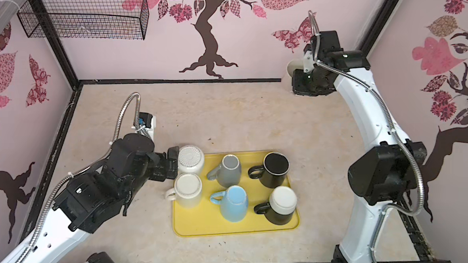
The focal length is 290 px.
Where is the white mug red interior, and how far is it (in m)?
(187, 187), 0.851 m
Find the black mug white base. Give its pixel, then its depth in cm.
(279, 209), 79.7 cm
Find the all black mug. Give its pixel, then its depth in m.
(272, 172), 0.861 m
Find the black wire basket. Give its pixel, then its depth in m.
(73, 4), 0.960 m
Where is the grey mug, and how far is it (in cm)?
(228, 174), 86.8 cm
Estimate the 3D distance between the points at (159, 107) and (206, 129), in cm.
21.2
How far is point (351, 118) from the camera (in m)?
1.113
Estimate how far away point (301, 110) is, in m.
1.135
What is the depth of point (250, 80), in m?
1.254
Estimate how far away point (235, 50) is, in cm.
119.4
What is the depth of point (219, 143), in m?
1.034
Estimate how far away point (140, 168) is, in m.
0.499
